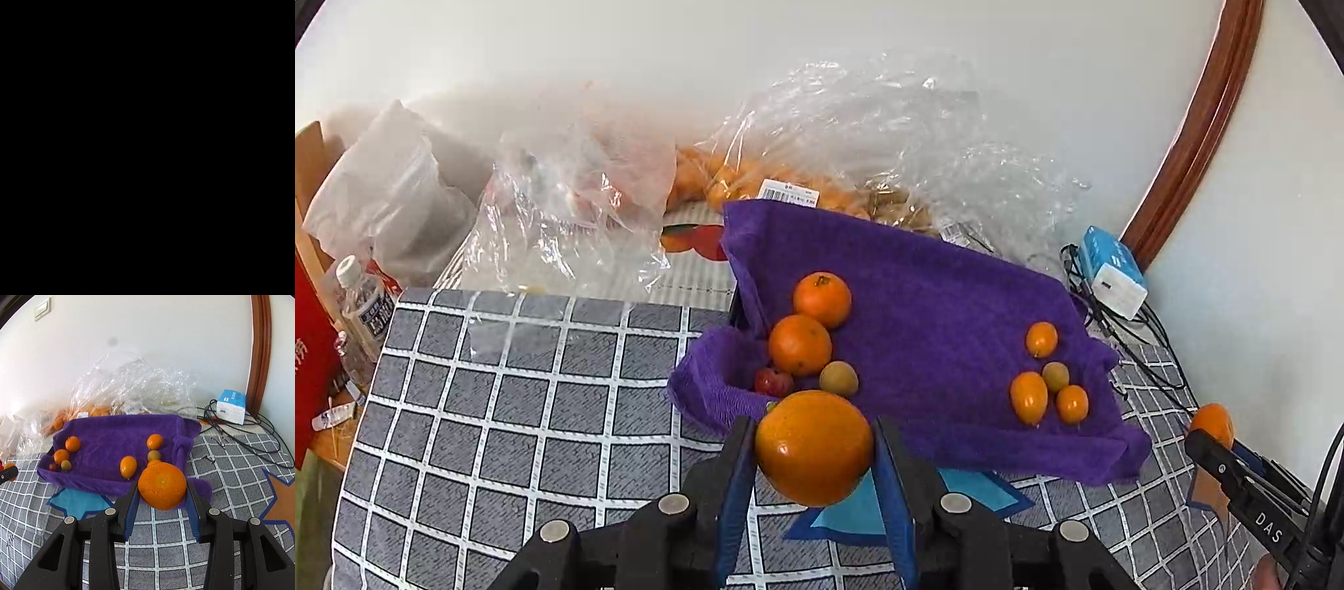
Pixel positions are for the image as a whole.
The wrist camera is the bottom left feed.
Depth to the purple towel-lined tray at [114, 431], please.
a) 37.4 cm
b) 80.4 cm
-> a)
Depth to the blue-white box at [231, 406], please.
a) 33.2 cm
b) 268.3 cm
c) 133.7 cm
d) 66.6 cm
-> a)
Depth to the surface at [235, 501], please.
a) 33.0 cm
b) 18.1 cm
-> b)
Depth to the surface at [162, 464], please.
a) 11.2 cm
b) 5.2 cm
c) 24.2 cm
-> a)
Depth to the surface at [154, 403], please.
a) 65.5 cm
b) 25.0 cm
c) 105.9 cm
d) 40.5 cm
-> d)
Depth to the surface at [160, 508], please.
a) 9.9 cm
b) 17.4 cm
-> a)
